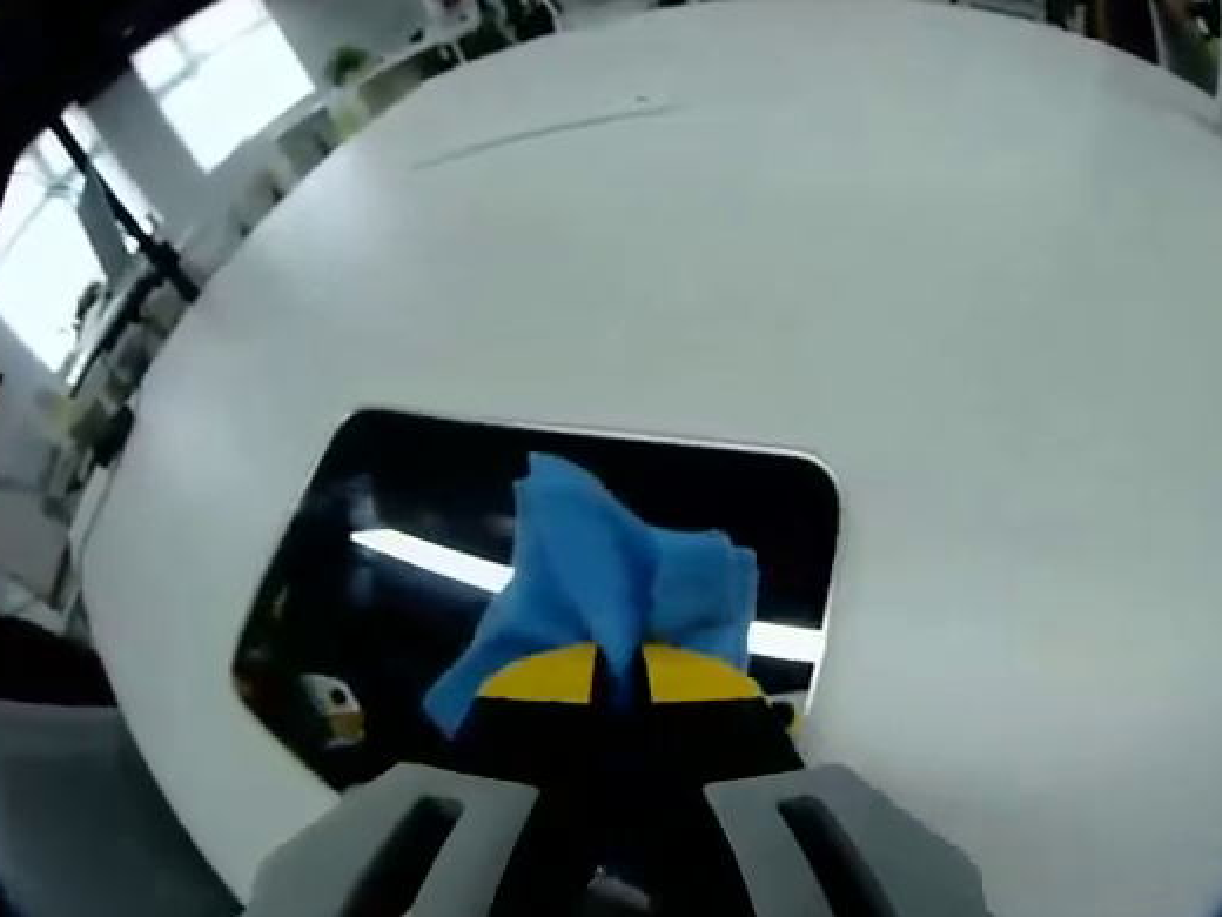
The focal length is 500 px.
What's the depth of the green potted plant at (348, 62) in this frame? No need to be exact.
Maybe 296 cm.

